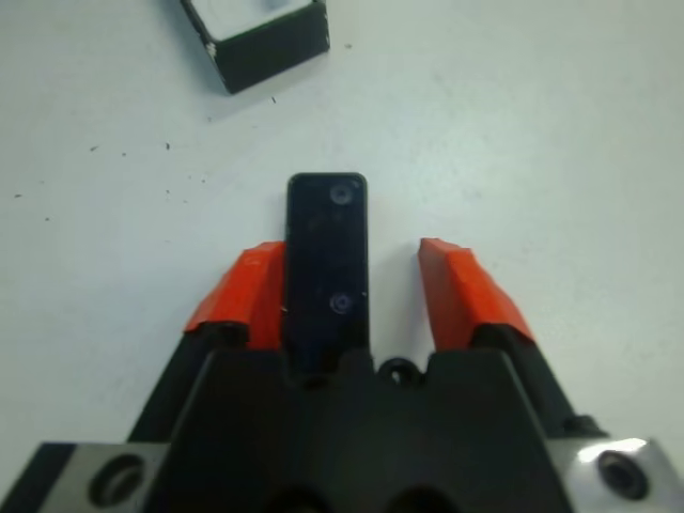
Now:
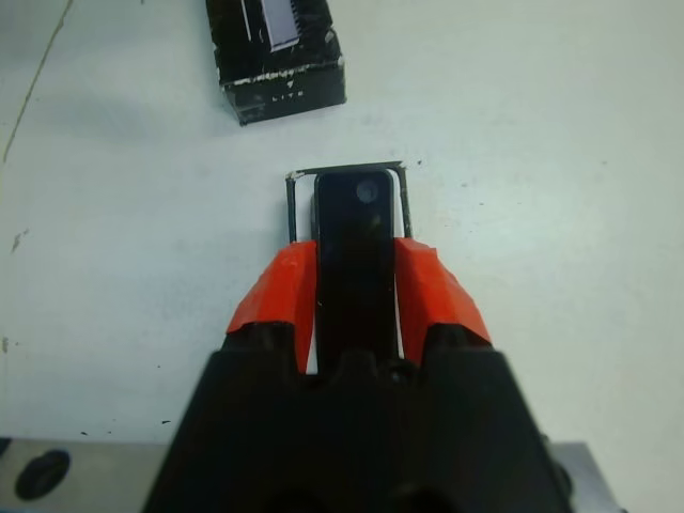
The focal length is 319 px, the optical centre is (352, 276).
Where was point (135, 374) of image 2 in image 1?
[56, 137]
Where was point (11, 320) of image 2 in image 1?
out of view
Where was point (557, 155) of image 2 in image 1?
out of view
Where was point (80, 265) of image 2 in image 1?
out of view
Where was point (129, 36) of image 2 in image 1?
out of view
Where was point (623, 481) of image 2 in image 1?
[537, 31]
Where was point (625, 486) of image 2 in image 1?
[541, 34]
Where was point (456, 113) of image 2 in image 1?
out of view
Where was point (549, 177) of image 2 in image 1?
out of view
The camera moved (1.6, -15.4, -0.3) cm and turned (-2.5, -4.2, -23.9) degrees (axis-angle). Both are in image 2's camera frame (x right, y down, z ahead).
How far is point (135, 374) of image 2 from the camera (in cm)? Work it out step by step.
Match in image 1: (56, 137)
Lens distortion: small
With the camera's turn undone = (56, 137) rotated by (2.5, 4.2, 23.9) degrees = (169, 27)
Shift in y = 27 - 374 = -347 px
Pixels from centre = 27 - 276 = -249 px
Depth = (focal length * move down - pixels from centre * move ahead) / shift = (319 * (-15.4) - (-249) * (-0.3)) / (-347) = (-4912.6 - 74.7) / (-347) = -4987.3 / (-347) = 14.4 cm
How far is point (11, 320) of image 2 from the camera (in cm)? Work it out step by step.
Match in image 1: out of view, so can't triangulate
Estimated depth: about 14.7 cm
